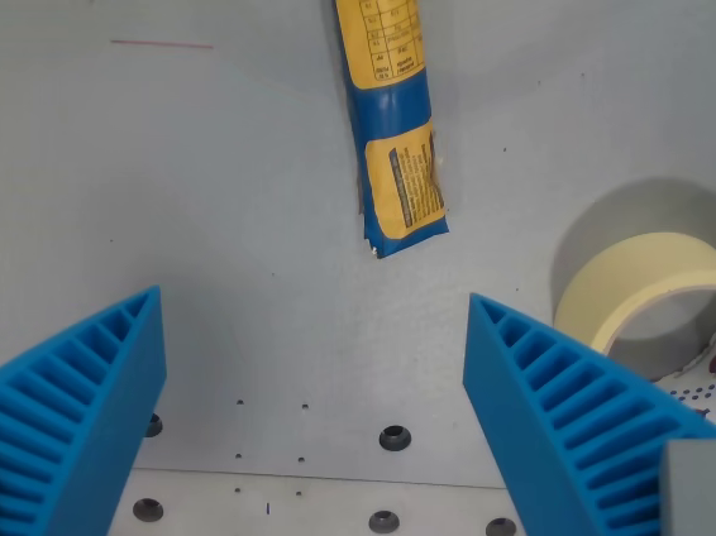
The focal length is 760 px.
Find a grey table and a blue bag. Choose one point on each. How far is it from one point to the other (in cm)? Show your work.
Grey table: at (160, 190), depth ≈ 37.1 cm
Blue bag: at (392, 125), depth ≈ 32.8 cm
Difference in the image plane ≈ 11.0 cm
Depth difference = 37.1 - 32.8 = 4.3 cm
Straight-line distance = √(difference in the image plane² + depth difference²) = √(11.0² + 4.3²) = 11.8 cm
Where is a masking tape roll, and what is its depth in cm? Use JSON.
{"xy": [639, 297], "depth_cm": 34.1}
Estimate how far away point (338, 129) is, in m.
0.358
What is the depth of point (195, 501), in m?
0.452
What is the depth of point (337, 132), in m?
0.359
